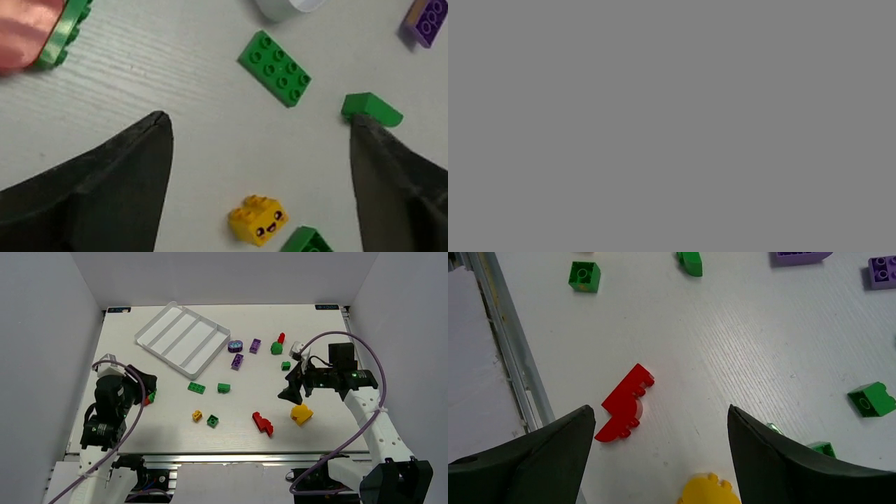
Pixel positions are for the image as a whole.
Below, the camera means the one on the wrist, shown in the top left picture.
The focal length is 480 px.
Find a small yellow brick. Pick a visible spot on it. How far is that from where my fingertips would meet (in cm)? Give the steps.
Where the fingertips would meet: pixel (259, 124), depth ~ 14.9 cm
Small yellow brick: pixel (259, 219), depth ~ 35.0 cm
Forward = object depth - fingertip depth = 35.0 - 14.9 = 20.1 cm
Right of the fingertips ~ -0.7 cm
Down from the fingertips ~ 9.3 cm
Distance = sqrt(forward**2 + right**2 + down**2) = sqrt(20.1**2 + (-0.7)**2 + 9.3**2) = 22.2 cm
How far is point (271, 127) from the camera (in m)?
0.400
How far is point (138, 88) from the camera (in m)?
0.340
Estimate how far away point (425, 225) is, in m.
0.071
